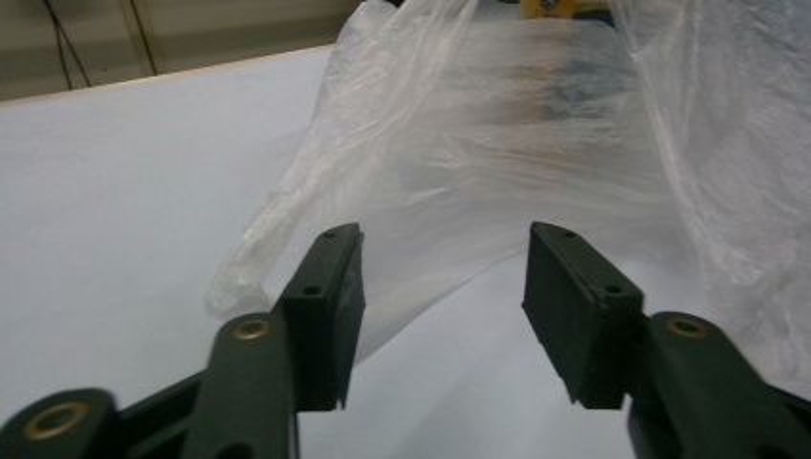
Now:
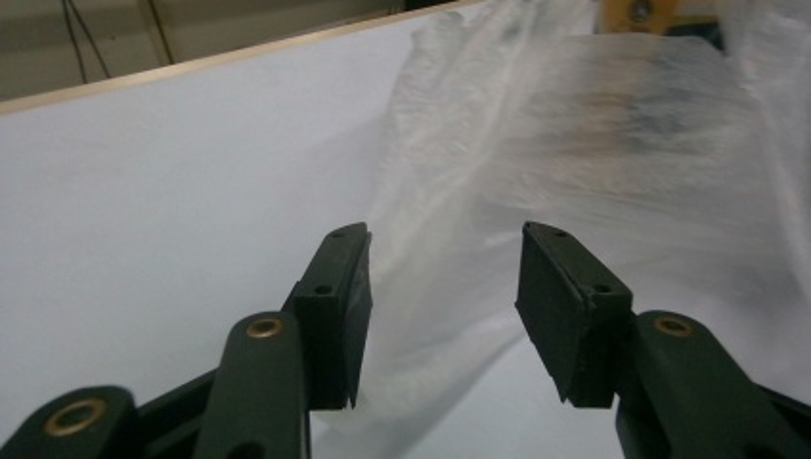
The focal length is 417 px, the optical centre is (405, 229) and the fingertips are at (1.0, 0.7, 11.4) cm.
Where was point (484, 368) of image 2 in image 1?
[416, 314]
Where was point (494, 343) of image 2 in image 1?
[431, 292]
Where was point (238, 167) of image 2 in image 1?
[199, 155]
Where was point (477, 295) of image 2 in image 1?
[406, 252]
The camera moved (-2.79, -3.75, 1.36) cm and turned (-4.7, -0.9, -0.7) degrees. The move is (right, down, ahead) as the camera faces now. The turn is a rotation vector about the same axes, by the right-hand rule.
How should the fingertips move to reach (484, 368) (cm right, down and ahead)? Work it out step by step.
Match in image 1: (416, 314)
Lens distortion: small
Corrected for the turn = (416, 314) rotated by (4.7, 0.9, 0.7) degrees = (422, 279)
Shift in y = 279 - 368 = -89 px
Pixels from centre = 279 - 229 = 50 px
Depth = (focal length * move down - pixels from centre * move ahead) / shift = (417 * (-3.75) - 50 * 1.36) / (-89) = (-1563.75 - 68) / (-89) = -1631.75 / (-89) = 18.3 cm
Right of the camera = (x - centre x) * depth / focal length = (484 - 405) * 18.3 / 417 = 3.5 cm
Down from the camera = (y - centre y) * depth / focal length = (368 - 229) * 18.3 / 417 = 6.1 cm
Offset = (right, down, depth) - fingertips = (3.5, 6.1, 18.3) - (1.0, 0.7, 11.4) = (2.5, 5.4, 6.9) cm
If I closed now, would that point be between the fingertips? no
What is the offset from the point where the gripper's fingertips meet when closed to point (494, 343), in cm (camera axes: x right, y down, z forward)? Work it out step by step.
Match in image 1: (431, 292)
Lens distortion: small
Corrected for the turn = (431, 292) rotated by (4.7, 0.9, 0.7) degrees = (437, 258)
Shift in y = 258 - 343 = -85 px
Pixels from centre = 258 - 229 = 29 px
Depth = (focal length * move down - pixels from centre * move ahead) / shift = (417 * (-3.75) - 29 * 1.36) / (-85) = (-1563.75 - 39.44) / (-85) = -1603.19 / (-85) = 18.9 cm
Right of the camera = (x - centre x) * depth / focal length = (494 - 405) * 18.9 / 417 = 4.0 cm
Down from the camera = (y - centre y) * depth / focal length = (343 - 229) * 18.9 / 417 = 5.2 cm
Offset = (right, down, depth) - fingertips = (4.0, 5.2, 18.9) - (1.0, 0.7, 11.4) = (3.0, 4.5, 7.5) cm
If I closed now, would that point be between the fingertips? no
